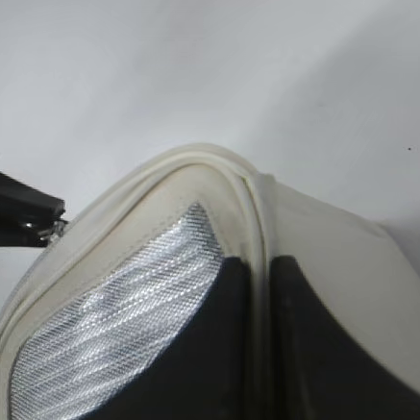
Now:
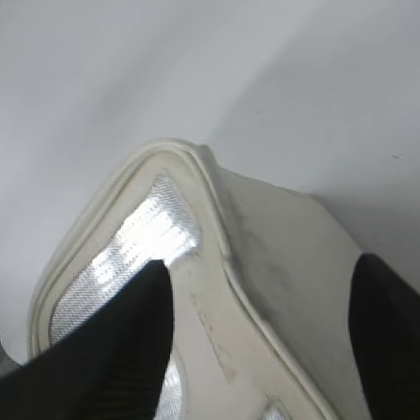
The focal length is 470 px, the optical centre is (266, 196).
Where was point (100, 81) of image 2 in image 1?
[128, 31]
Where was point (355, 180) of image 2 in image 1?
out of view
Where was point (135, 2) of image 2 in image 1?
out of view
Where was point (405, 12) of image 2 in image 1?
out of view
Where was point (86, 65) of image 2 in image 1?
[115, 10]
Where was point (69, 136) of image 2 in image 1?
[84, 92]
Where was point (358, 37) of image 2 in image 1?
out of view
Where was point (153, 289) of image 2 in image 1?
on the gripper
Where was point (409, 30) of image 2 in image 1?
out of view
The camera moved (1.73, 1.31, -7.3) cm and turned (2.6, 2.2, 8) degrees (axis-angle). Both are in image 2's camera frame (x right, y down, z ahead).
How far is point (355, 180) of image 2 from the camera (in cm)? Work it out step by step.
Same point in image 1: out of view, so can't triangulate
Depth: about 29.5 cm
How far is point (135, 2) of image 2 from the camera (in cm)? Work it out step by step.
Same point in image 1: out of view, so can't triangulate
Depth: about 44.1 cm
